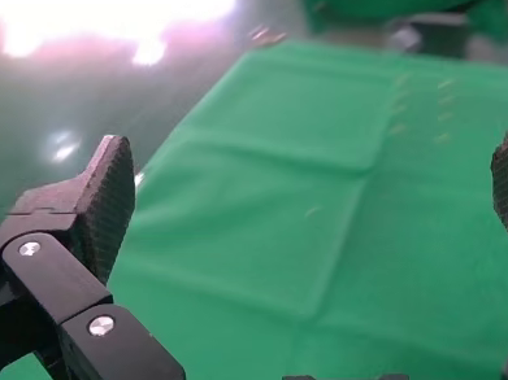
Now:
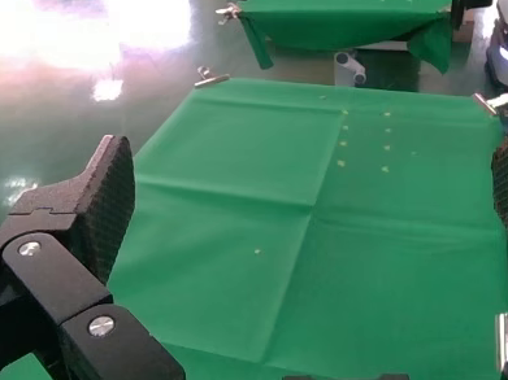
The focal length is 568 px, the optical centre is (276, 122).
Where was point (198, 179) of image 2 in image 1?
[251, 138]
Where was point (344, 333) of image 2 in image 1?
[398, 297]
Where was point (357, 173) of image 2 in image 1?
[412, 141]
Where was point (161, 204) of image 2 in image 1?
[213, 161]
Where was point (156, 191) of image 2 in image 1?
[207, 149]
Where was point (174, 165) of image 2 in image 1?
[227, 124]
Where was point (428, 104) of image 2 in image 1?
[485, 76]
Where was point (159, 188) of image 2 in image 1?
[210, 147]
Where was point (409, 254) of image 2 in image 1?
[465, 224]
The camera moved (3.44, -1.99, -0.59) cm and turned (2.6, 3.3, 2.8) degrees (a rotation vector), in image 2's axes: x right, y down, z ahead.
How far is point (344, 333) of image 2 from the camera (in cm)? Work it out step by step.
Same point in image 1: (398, 297)
Lens distortion: small
Without the rotation = (398, 297) rotated by (-2.6, -3.3, -2.8) degrees = (375, 318)
Parallax in x = 375 - 344 = 31 px
Pixels from centre = 375 - 276 = 99 px
Depth = (focal length × move right - pixels from centre × move ahead) / parallax = (568 × 3.44 - 99 × (-0.59)) / 31 = (1953.92 - (-58.41)) / 31 = 2012.33 / 31 = 64.9 cm
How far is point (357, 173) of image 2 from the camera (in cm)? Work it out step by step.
Same point in image 1: (412, 141)
Lens distortion: small
Without the rotation = (412, 141) rotated by (-2.6, -3.3, -2.8) degrees = (379, 161)
Parallax in x = 379 - 357 = 22 px
Pixels from centre = 379 - 276 = 103 px
Depth = (focal length × move right - pixels from centre × move ahead) / parallax = (568 × 3.44 - 103 × (-0.59)) / 22 = (1953.92 - (-60.77)) / 22 = 2014.69 / 22 = 91.6 cm
